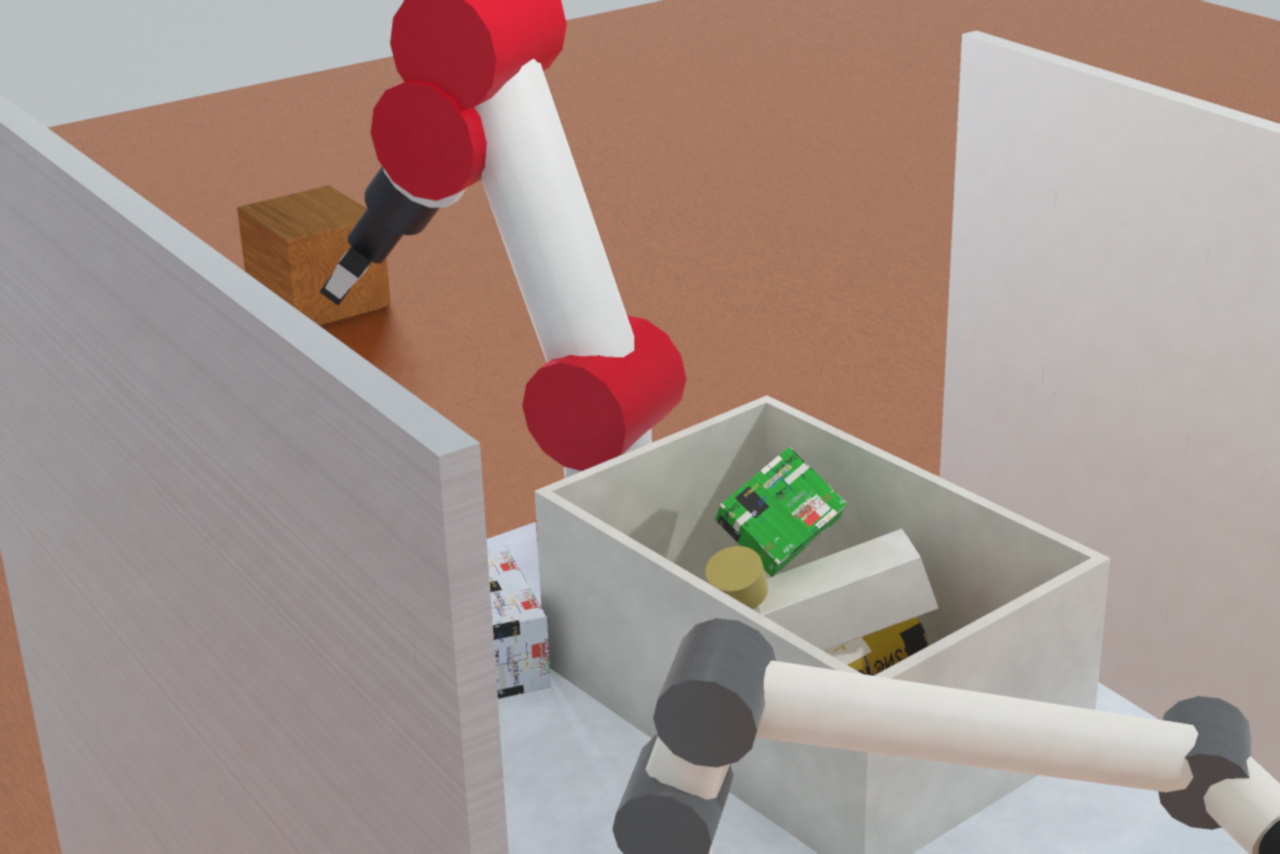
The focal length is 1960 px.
Let me know the depth of the box seen at [780, 510]. [feet] A rough figure will do. Return JSON.
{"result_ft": 5}
how much further back is point [1142, 234] compared to the cylinder seen at [738, 575]
[feet] A rough figure will do. Return JSON.
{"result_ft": 1}
What's the spatial distance between the cylinder seen at [738, 575] and point [1142, 234] (feet)? A rough figure will do. Return JSON.
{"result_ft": 2}
